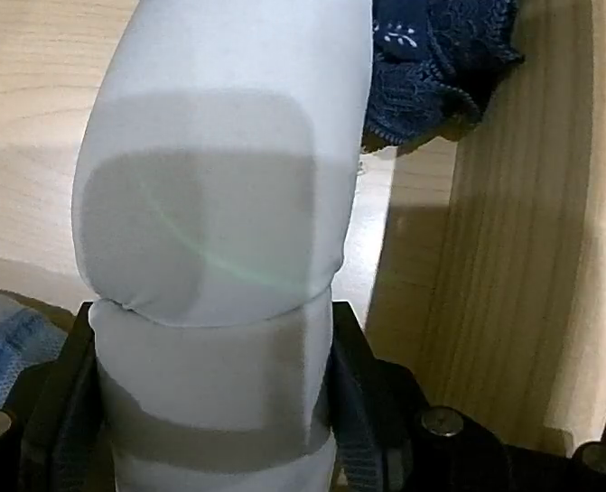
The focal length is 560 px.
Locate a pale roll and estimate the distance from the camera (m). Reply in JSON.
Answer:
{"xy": [237, 177], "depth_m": 0.081}

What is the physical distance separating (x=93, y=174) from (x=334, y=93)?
0.133 ft

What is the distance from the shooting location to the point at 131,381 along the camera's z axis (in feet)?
0.304

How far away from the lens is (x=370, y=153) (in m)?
0.161

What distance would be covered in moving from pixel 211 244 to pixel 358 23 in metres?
0.045

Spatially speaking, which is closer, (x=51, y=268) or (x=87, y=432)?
(x=87, y=432)

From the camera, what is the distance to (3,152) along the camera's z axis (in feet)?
0.467

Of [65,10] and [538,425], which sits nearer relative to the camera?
[538,425]

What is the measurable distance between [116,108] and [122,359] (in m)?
0.043

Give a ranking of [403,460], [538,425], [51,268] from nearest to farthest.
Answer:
[403,460], [538,425], [51,268]

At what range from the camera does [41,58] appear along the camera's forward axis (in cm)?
14.4

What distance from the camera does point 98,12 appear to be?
0.147m

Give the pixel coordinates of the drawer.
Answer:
(544, 105)

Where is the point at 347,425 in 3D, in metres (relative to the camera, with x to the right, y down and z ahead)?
(0.009, 0.032, 0.096)

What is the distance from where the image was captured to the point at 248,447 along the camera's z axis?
0.314ft

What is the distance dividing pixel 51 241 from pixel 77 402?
0.073 m

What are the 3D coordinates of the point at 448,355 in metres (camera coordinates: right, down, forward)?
(0.041, 0.031, 0.152)

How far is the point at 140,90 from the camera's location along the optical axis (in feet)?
0.263

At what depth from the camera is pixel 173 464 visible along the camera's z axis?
95 millimetres
